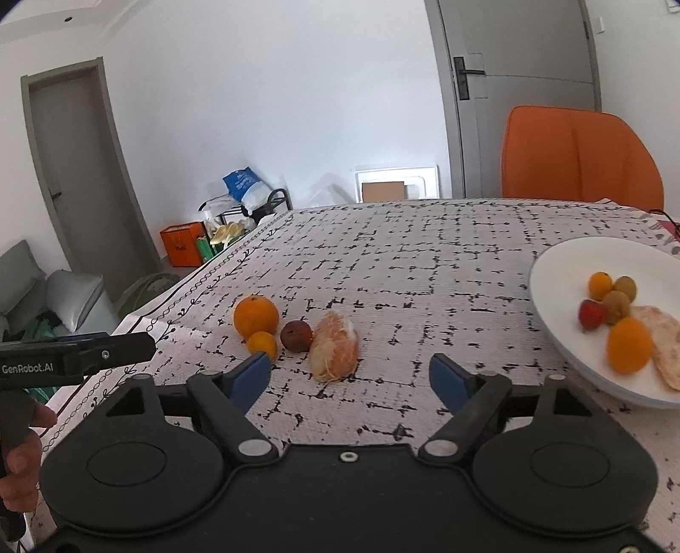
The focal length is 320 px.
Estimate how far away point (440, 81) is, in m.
1.338
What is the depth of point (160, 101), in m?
1.817
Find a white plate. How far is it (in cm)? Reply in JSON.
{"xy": [552, 272], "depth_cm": 22.9}
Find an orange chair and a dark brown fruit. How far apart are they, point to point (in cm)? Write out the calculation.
Orange chair: pixel (580, 159), depth ≈ 59.1 cm
Dark brown fruit: pixel (296, 336), depth ≈ 24.5 cm
Offset in the image plane ≈ 70.7 cm
Depth offset = 59.1 - 24.5 = 34.6 cm
Distance = √(offset in the image plane² + depth offset²) = √(70.7² + 34.6²) = 78.7 cm
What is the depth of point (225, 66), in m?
1.584
